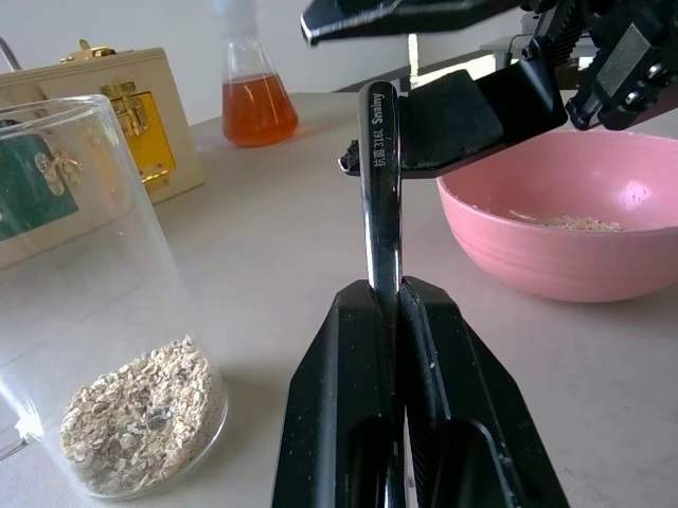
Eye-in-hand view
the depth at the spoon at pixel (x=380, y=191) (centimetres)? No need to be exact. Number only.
10
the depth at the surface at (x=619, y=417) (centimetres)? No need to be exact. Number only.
14
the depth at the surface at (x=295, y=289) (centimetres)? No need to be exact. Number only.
24
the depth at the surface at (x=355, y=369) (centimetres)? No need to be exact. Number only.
6
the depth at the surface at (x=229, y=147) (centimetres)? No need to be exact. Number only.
54
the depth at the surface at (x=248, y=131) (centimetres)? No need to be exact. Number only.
51
